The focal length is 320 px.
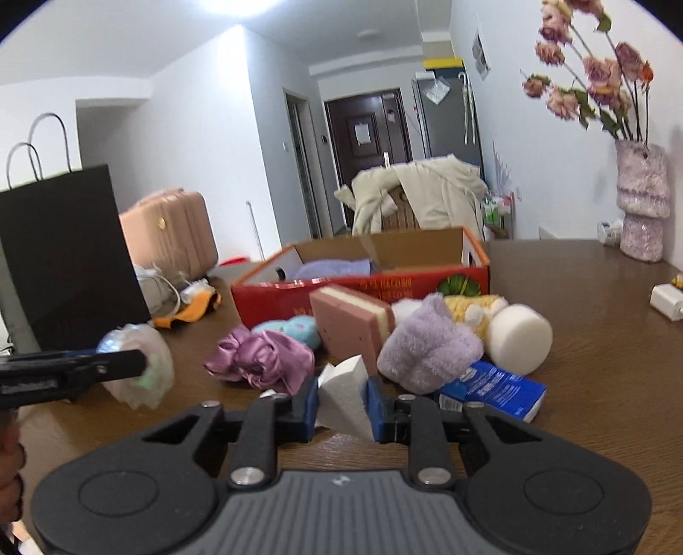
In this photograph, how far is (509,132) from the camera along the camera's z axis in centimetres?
151.5

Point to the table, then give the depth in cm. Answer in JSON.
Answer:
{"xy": [598, 363], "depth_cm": 23.2}

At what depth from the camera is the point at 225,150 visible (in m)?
2.633

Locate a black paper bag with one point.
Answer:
(64,256)

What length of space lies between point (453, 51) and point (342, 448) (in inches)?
153.56

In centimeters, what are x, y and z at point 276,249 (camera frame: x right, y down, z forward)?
(-65.3, -57.8, 300.6)

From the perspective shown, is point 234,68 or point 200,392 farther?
point 234,68

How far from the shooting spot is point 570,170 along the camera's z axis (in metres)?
0.841

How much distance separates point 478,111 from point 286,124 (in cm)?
204.0

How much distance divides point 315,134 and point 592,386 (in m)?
4.426

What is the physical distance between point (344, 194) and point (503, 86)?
1.254 meters

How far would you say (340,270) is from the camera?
52.4cm

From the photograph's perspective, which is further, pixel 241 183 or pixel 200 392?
pixel 241 183

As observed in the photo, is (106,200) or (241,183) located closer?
(106,200)

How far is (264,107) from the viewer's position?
260.2 cm

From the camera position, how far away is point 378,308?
269mm

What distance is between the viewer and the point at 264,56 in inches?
98.03

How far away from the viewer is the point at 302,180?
3598mm

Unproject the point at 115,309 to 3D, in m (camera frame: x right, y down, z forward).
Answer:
(-0.384, 0.001, 0.433)
